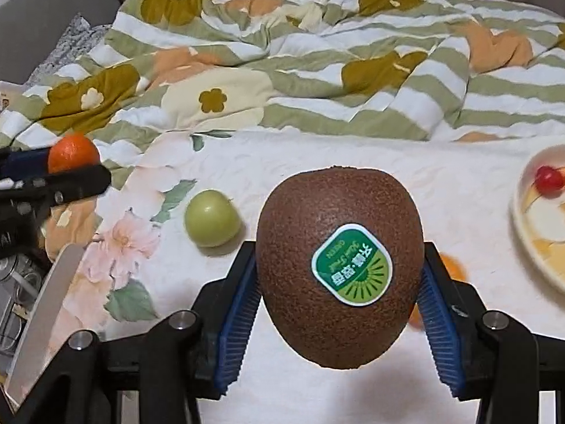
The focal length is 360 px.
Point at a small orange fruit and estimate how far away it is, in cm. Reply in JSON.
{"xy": [74, 151], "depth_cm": 15.9}
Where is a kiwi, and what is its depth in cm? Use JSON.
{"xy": [339, 235], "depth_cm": 9.1}
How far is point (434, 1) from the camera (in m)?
1.06
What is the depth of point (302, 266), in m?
0.09
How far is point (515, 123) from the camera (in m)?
0.66
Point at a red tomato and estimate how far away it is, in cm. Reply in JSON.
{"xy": [549, 180], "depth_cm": 31.6}
